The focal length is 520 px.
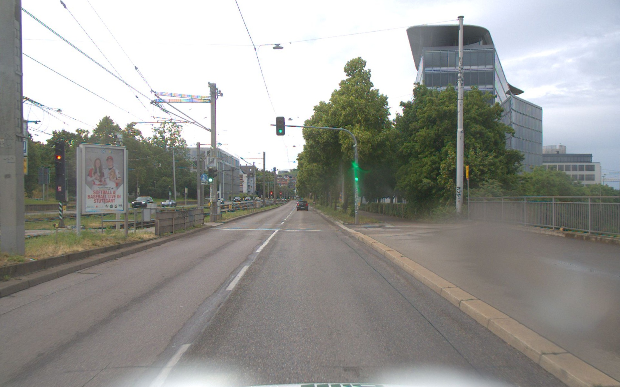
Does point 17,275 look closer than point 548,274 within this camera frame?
Yes

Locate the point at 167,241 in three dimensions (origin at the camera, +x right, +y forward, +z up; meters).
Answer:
(-4.91, 17.31, -1.63)

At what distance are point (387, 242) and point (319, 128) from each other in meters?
21.8

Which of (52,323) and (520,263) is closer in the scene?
(52,323)

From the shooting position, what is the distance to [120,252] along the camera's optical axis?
12.9 metres

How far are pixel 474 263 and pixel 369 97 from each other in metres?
29.7

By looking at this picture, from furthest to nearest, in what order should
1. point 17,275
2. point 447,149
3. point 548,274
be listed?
point 447,149, point 548,274, point 17,275

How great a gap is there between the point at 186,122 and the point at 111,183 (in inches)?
688

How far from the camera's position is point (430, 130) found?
3318 centimetres

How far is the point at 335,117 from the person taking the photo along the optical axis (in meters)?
38.2

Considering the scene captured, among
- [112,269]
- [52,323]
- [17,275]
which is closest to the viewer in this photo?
[52,323]

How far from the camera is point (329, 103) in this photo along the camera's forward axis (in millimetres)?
47576

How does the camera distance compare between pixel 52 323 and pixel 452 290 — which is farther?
pixel 452 290

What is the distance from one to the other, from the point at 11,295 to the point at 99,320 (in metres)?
2.49

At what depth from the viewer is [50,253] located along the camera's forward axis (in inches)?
417

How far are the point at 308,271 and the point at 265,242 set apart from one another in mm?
7635

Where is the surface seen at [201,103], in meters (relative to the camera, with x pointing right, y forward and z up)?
(-7.05, 32.27, 5.12)

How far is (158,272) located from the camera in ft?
33.2

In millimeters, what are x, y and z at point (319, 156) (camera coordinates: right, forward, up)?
(345, 40980, 2562)

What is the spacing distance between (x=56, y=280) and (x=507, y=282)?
7.82m

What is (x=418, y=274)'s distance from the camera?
9.78 m

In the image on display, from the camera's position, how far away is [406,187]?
33.3m

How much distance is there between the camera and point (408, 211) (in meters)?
42.2
